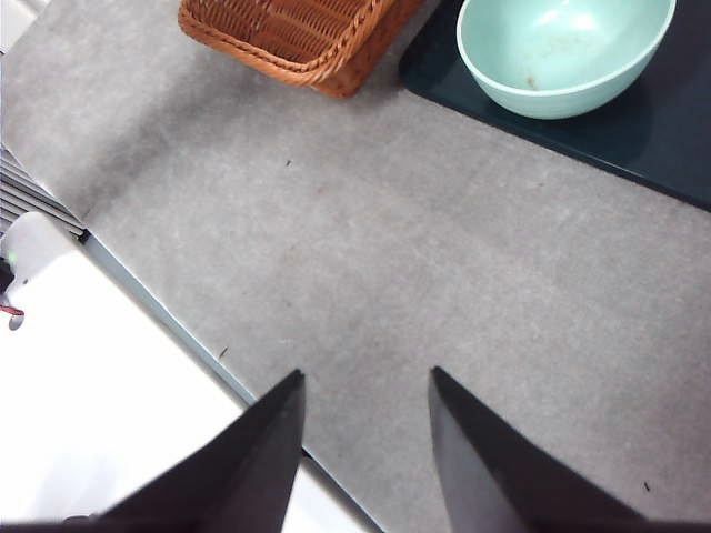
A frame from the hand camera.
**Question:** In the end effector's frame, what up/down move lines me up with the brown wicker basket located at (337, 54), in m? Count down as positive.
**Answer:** -0.082

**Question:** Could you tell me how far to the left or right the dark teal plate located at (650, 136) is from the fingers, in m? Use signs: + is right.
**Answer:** 0.173

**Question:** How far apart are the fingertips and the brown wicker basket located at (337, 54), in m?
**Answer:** 0.280

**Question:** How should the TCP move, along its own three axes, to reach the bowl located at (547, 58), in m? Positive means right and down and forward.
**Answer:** (0.126, -0.080, 0.273)

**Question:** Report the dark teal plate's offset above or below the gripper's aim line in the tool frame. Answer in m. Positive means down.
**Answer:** -0.035

